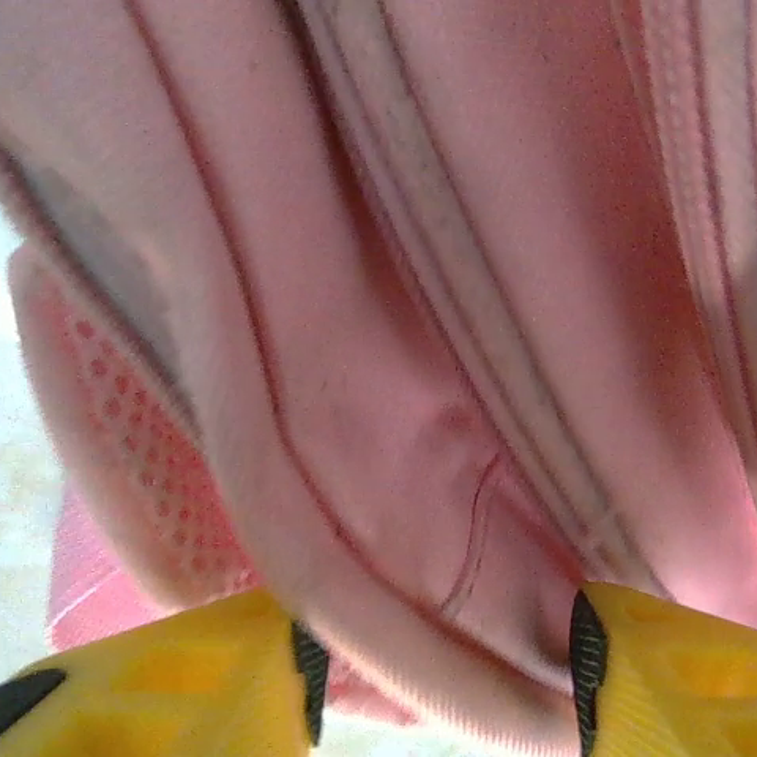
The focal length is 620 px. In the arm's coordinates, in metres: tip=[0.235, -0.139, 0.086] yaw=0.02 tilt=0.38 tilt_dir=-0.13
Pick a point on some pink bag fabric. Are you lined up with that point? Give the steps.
Pink bag fabric: pixel (473, 363)
Where the gripper would land: (450, 610)
Error right in the picture ≈ 0.007 m
Error up in the picture ≈ 0.036 m
Picture right, in the arm's axes = (cos(yaw), sin(yaw)) = (cos(0.02), sin(0.02)) = (1.000, 0.020)
Picture up, in the arm's axes = (-sin(yaw), cos(yaw)) = (-0.020, 1.000)
Move = error right × picture right + error up × picture up = 0.007 × (1.000, 0.020) + 0.036 × (-0.020, 1.000) = (0.006, 0.036) m
Target = tip + move = (0.235, -0.139) + (0.006, 0.036) = (0.241, -0.103) m
Length of the move = √(0.006² + 0.036²) = 0.036 m
Lined up (within 0.02 m)? 0.036 ≥ 0.02, so no
